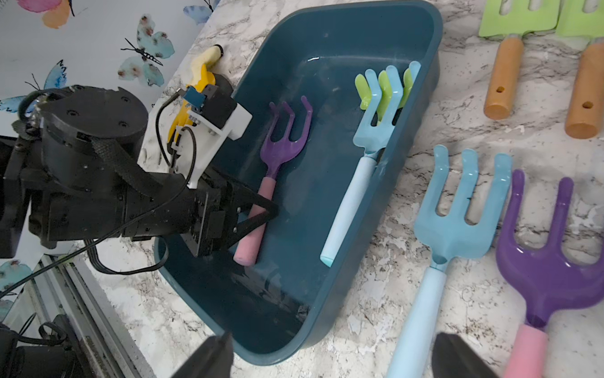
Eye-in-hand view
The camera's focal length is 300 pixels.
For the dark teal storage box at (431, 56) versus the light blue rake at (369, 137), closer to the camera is the dark teal storage box.
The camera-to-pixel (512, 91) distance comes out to 10.2 in.
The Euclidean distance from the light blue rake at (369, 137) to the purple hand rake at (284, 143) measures 5.1 in.
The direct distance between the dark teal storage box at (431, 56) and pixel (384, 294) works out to 8.1 in.
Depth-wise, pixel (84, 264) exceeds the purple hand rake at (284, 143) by 7.5 in.
